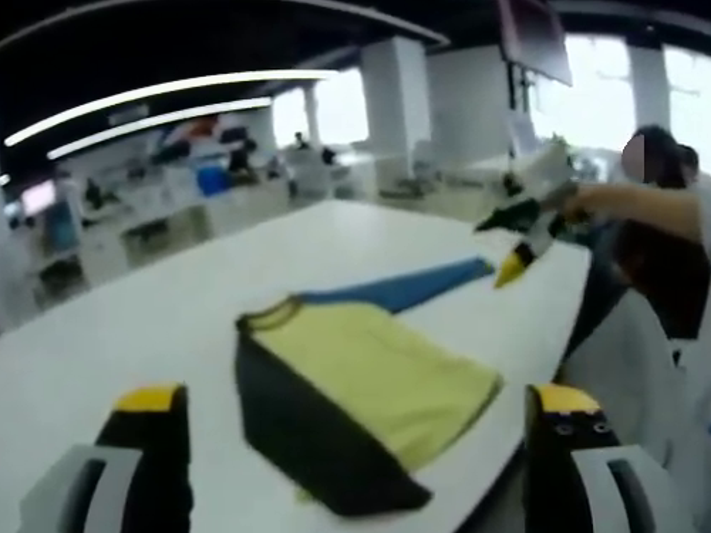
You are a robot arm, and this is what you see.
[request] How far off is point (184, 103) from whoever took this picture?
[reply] Estimated at 478.1 cm.
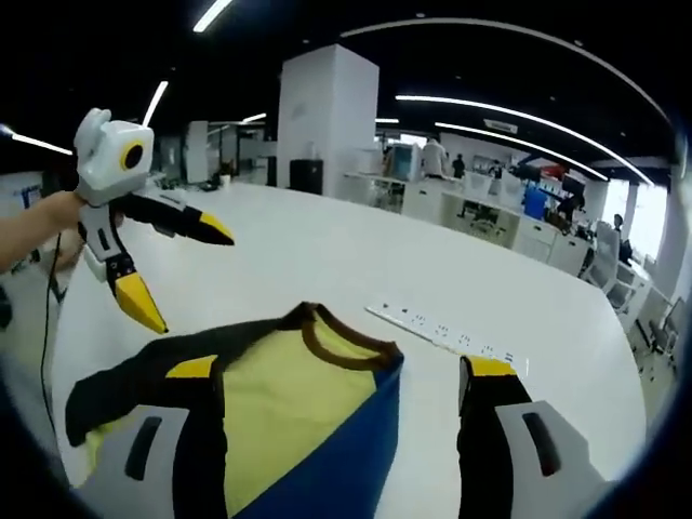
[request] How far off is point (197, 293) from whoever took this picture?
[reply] Estimated at 36.9 cm.
